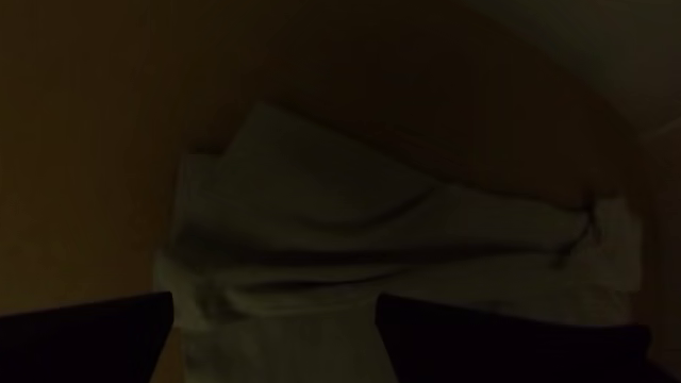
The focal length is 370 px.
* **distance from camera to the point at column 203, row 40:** 23.3 cm.
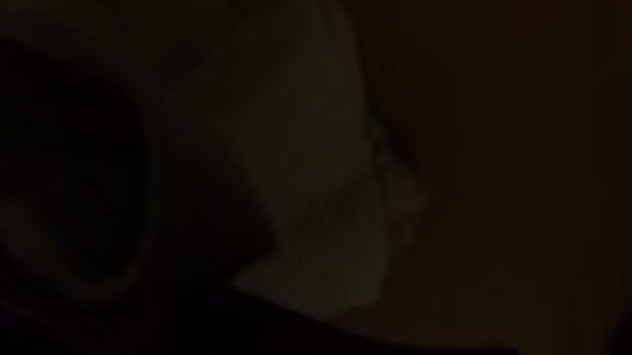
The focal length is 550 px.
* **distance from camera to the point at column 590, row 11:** 48.3 cm.
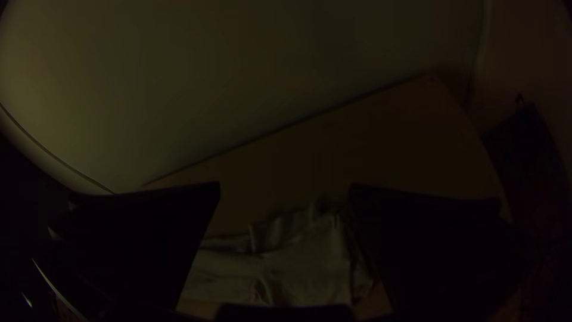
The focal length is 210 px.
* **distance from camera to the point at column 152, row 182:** 74.0 cm.
